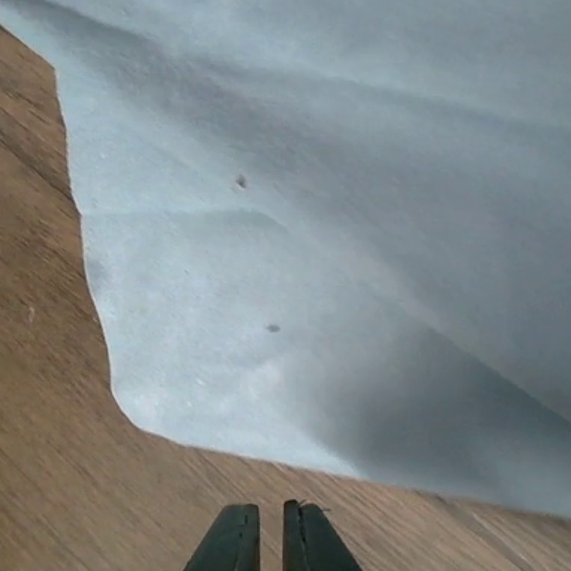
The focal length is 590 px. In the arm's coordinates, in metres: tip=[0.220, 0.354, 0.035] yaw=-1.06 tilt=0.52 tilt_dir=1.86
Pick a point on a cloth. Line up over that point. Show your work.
Cloth: pixel (410, 214)
Going straight down, the gripper lands at: (324, 472)
Gap right in the image ≈ 0.013 m
Gap up in the image ≈ 0.050 m
Image right, in the arm's axes = (cos(yaw), sin(yaw)) = (cos(-1.06), sin(-1.06)) = (0.489, -0.872)
Image up, in the arm's axes = (-sin(yaw), cos(yaw)) = (0.872, 0.489)
Move = gap right × image right + gap up × image up = 0.013 × (0.489, -0.872) + 0.050 × (0.872, 0.489) = (0.050, 0.013) m
Goal = tip + move = (0.220, 0.354) + (0.050, 0.013) = (0.270, 0.367) m
Length of the move = √(0.050² + 0.013²) = 0.052 m
Already lined up (within 0.02 m)? 0.052 ≥ 0.02, so no
